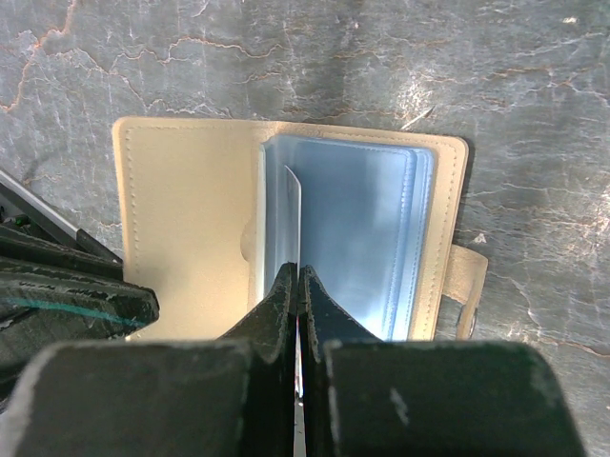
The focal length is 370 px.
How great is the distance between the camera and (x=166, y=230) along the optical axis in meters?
0.132

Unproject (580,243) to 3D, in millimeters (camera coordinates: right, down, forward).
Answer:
(93, 4, 124)

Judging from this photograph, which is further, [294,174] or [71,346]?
[294,174]

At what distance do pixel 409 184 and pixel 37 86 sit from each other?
28.5 cm

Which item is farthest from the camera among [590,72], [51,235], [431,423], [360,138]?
[51,235]

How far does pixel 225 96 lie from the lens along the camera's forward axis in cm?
18.5

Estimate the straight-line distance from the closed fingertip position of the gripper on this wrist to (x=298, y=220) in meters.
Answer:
0.027

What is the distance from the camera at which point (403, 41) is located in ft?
0.449

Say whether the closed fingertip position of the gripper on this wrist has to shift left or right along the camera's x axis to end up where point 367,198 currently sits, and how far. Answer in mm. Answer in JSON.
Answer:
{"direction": "right", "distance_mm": 28}

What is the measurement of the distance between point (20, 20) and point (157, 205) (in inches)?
9.74

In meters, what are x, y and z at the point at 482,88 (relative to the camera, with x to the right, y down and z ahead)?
(0.062, -0.049, 0.128)

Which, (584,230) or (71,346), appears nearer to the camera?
(71,346)

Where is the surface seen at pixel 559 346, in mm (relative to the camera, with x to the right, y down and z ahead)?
(93, 42, 134)

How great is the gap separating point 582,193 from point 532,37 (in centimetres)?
5.3

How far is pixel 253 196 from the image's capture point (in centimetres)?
17.4

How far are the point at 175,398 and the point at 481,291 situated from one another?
0.455 feet

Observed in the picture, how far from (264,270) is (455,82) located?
11.0 centimetres

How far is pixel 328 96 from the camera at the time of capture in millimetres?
158

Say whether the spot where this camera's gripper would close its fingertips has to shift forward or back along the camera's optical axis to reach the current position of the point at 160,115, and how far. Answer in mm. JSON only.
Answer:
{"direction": "forward", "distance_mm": 64}

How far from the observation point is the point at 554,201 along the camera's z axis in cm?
12.5

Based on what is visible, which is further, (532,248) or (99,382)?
(532,248)

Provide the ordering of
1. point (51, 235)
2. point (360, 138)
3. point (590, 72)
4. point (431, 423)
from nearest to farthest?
1. point (431, 423)
2. point (590, 72)
3. point (360, 138)
4. point (51, 235)

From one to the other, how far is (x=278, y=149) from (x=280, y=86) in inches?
1.13

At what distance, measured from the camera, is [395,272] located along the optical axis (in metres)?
0.152

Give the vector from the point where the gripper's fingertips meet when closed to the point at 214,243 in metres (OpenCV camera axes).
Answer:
(-0.035, -0.012, 0.005)

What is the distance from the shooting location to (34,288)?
4.01 inches

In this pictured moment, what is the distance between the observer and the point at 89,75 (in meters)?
0.238
